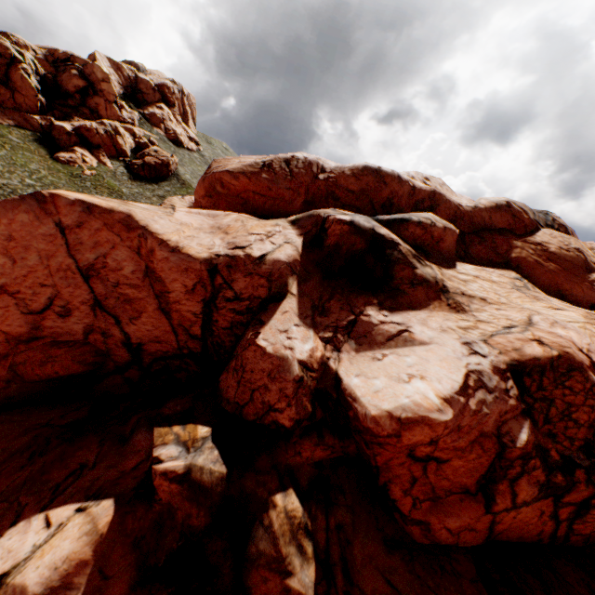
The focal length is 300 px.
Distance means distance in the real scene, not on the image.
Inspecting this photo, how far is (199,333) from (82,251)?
7.80 meters

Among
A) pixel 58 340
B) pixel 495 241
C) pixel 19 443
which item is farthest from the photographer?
pixel 495 241

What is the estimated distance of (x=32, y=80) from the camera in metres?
49.0

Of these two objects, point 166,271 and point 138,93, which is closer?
point 166,271

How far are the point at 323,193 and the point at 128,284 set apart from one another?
51.8ft

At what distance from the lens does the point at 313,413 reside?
44.1 feet

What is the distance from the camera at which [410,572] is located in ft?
36.1

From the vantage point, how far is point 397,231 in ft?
67.7

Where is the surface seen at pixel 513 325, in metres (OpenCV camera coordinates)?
(11.11, 1.46, 15.30)

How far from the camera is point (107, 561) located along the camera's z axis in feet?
35.6

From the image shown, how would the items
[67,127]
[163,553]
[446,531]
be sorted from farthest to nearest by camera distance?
[67,127] > [446,531] > [163,553]

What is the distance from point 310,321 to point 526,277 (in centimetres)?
1888

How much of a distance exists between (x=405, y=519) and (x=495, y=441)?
4.77 m

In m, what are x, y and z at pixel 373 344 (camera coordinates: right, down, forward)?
(3.94, 2.44, 15.45)

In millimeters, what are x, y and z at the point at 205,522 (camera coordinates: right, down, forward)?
(-3328, 8194, 10812)

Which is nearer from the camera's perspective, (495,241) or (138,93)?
(495,241)

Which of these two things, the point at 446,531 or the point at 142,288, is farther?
the point at 142,288

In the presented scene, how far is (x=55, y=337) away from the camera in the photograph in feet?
54.4

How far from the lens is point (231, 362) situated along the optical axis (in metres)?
15.2

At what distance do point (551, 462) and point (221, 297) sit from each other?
16.6 meters

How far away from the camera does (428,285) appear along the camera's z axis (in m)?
18.0

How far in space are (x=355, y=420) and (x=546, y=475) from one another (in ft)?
25.2

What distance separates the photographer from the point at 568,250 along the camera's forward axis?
24.4 metres
